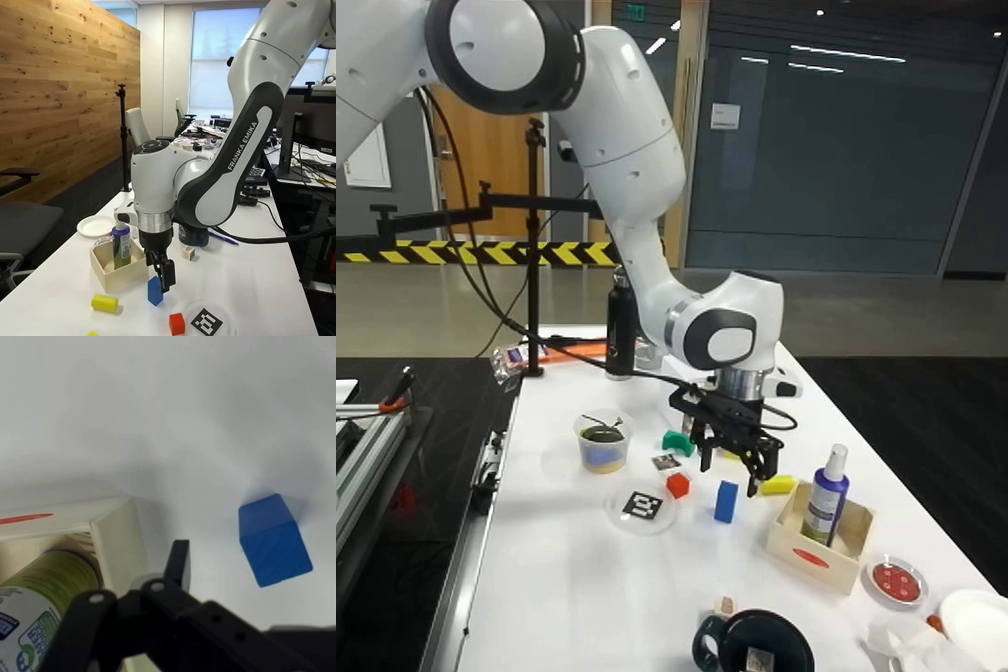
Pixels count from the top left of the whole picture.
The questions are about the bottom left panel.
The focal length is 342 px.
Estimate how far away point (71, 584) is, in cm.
21.7
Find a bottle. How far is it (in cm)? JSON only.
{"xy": [24, 611], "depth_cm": 17.5}
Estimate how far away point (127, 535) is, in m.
0.218
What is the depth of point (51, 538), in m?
0.245
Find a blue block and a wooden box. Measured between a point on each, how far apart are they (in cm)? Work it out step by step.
Blue block: at (275, 551), depth ~ 17.6 cm
Wooden box: at (120, 546), depth ~ 20.6 cm
Offset across the image ~ 8.9 cm
Depth offset = 20.6 - 17.6 = 3.0 cm
Distance = sqrt(offset across the image**2 + depth offset**2) = sqrt(8.9**2 + 3.0**2) = 9.4 cm
